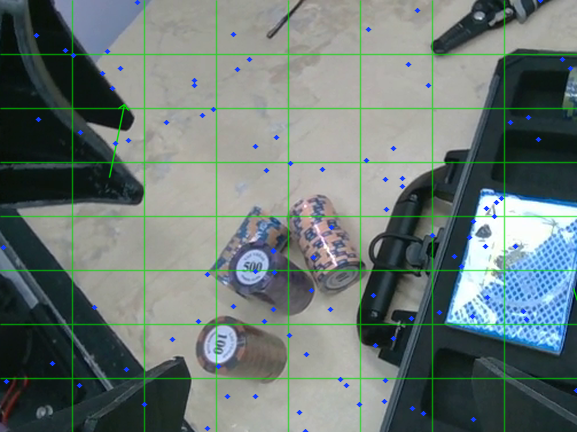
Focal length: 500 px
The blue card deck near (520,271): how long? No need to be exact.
9 cm
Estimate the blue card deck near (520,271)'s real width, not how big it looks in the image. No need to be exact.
6 cm
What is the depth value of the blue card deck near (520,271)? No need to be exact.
29 cm
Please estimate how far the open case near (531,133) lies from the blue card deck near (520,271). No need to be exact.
11 cm
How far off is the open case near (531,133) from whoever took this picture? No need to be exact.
34 cm
